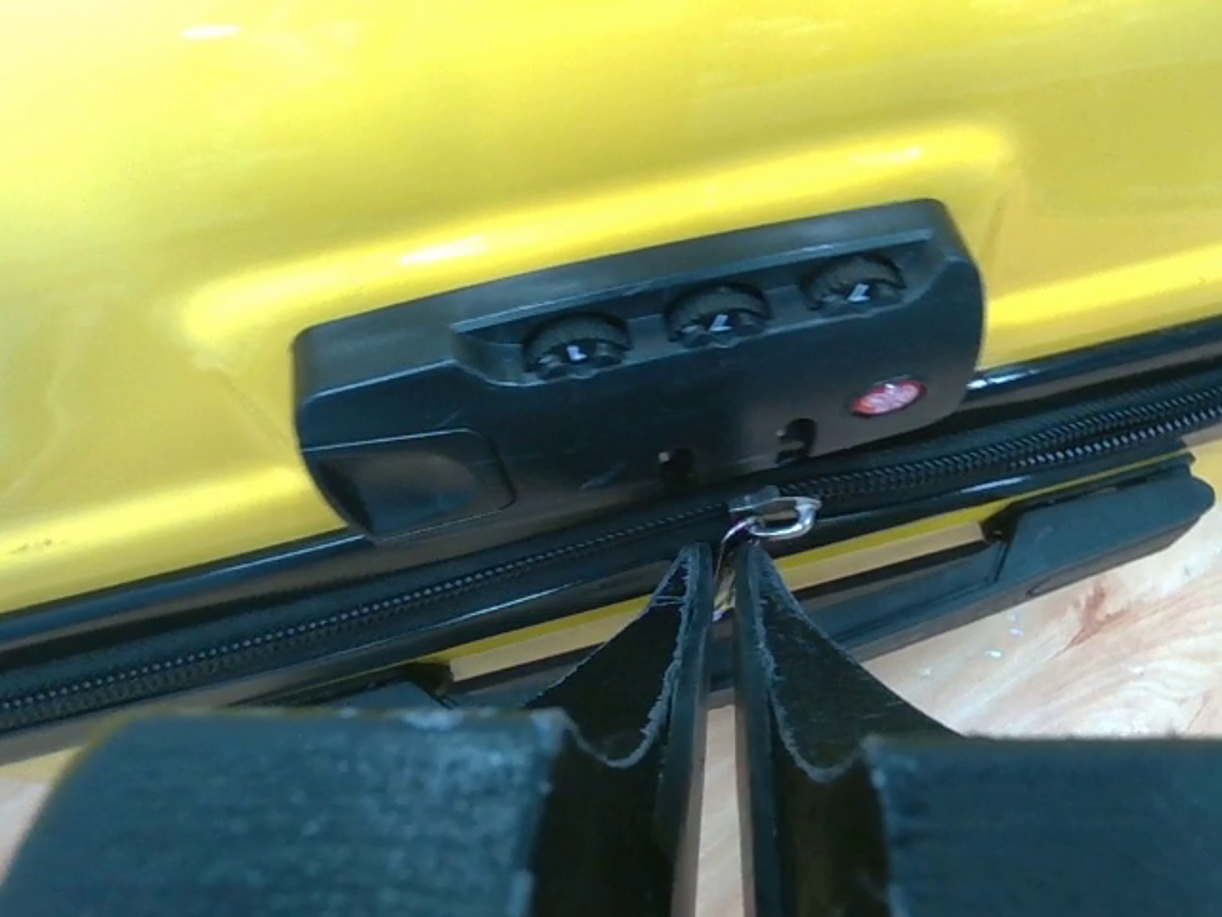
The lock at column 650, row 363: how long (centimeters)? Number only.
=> 7.8
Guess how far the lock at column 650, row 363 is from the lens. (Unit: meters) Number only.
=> 0.091
